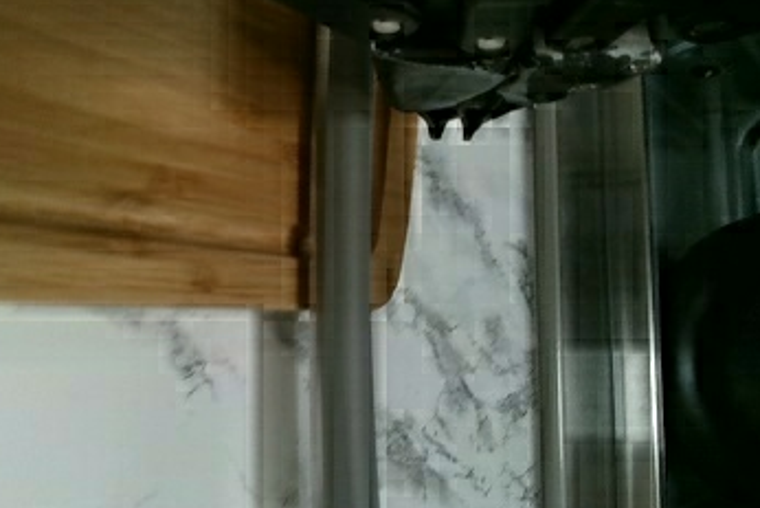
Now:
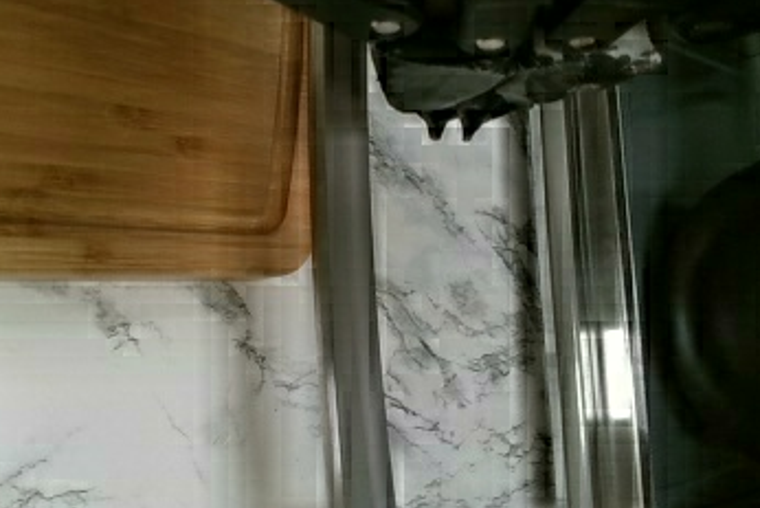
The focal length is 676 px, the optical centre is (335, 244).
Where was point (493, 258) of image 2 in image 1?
[517, 293]
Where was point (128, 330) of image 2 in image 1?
[204, 370]
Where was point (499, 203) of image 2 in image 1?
[522, 235]
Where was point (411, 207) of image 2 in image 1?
[457, 236]
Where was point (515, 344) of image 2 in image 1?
[531, 382]
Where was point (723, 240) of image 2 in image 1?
[732, 290]
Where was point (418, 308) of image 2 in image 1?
[459, 345]
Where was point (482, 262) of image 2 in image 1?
[509, 297]
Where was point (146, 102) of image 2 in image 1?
[255, 96]
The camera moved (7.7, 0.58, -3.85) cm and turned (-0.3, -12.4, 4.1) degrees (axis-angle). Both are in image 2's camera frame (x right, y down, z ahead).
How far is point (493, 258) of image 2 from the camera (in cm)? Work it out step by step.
In image 1: (517, 293)
Lens distortion: small
Without the rotation = (517, 293) rotated by (0.3, 12.4, -4.1) degrees = (690, 274)
Parallax in x = 690 − 493 = 197 px
Pixels from centre = 690 − 335 = 355 px
Depth = (focal length × move right − pixels from centre × move ahead) / parallax = (676 × 7.7 − 355 × (-3.85)) / 197 = (5205.2 − (-1366.75)) / 197 = 6571.95 / 197 = 33.4 cm
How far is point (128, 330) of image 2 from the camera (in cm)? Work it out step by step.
In image 1: (204, 370)
Lens distortion: small
Without the rotation = (204, 370) rotated by (0.3, 12.4, -4.1) degrees = (361, 368)
Parallax in x = 361 − 128 = 233 px
Pixels from centre = 361 − 335 = 26 px
Depth = (focal length × move right − pixels from centre × move ahead) / parallax = (676 × 7.7 − 26 × (-3.85)) / 233 = (5205.2 − (-100.1)) / 233 = 5305.3 / 233 = 22.8 cm
